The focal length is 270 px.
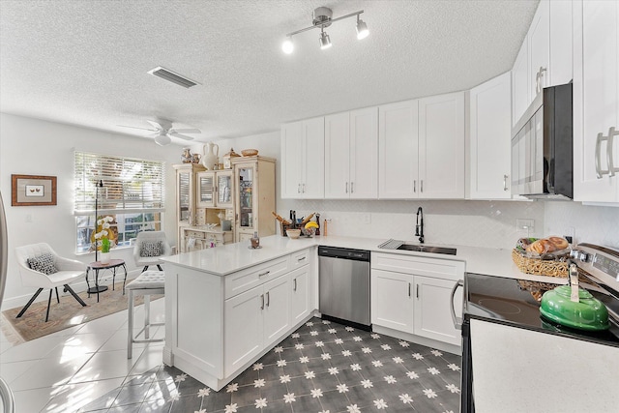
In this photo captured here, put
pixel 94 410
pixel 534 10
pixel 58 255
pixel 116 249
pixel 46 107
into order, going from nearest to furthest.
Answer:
pixel 534 10 → pixel 94 410 → pixel 46 107 → pixel 58 255 → pixel 116 249

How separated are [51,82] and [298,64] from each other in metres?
2.29

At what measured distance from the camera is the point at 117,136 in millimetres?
4516

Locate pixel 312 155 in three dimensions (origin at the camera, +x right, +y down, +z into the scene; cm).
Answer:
(4, -66, 349)

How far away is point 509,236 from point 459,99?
1.43 m

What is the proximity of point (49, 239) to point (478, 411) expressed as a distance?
16.8 ft

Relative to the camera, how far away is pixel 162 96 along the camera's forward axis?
284cm

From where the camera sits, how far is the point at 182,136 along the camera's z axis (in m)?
3.67

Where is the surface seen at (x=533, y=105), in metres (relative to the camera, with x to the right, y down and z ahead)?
(1.11, -0.50, 1.35)

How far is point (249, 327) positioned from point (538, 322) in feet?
6.10

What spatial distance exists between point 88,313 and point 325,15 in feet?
13.2

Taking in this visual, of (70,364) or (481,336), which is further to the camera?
(70,364)

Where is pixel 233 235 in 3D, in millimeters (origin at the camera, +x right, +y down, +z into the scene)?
(-1202, 459, 4324)

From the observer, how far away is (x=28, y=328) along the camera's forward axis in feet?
9.59

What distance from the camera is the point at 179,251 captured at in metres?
5.04

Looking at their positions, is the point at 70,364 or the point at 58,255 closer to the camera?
the point at 70,364

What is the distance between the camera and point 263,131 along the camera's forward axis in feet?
14.1

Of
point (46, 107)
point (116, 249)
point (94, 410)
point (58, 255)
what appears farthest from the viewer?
point (116, 249)

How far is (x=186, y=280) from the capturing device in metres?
2.13

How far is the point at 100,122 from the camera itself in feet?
12.5

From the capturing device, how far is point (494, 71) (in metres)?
2.28

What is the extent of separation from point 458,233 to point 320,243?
1.50 meters

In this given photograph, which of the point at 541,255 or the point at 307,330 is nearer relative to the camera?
the point at 541,255
